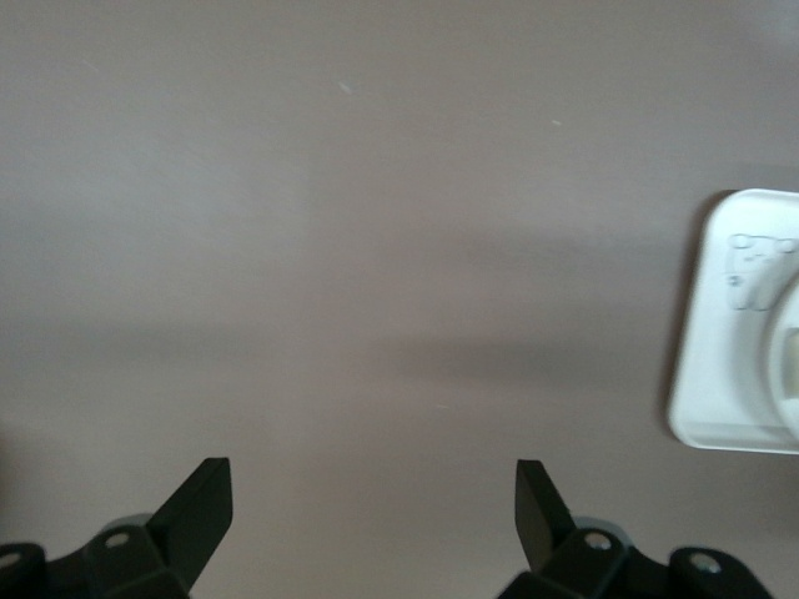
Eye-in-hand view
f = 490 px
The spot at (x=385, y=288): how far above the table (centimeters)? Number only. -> 0.0
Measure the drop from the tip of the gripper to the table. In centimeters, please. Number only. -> 22.1
